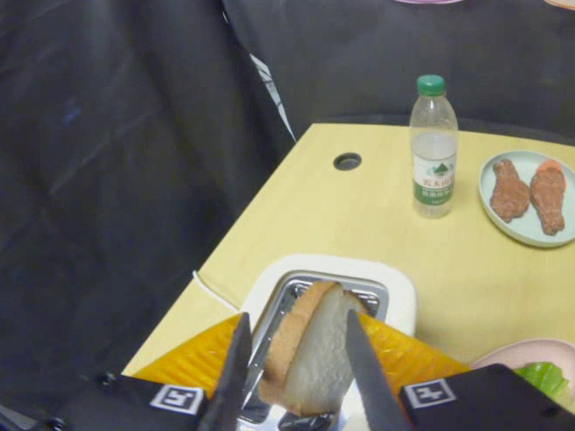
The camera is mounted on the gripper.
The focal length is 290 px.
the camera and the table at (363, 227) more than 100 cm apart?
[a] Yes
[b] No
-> [b]
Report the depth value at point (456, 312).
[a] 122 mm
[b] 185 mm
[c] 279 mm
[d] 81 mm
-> [c]
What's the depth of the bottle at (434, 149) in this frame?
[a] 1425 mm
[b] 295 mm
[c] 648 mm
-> [b]
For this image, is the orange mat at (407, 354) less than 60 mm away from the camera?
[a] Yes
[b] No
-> [b]
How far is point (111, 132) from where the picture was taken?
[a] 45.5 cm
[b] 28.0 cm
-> [a]
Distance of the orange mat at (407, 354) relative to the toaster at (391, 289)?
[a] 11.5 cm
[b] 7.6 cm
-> [b]
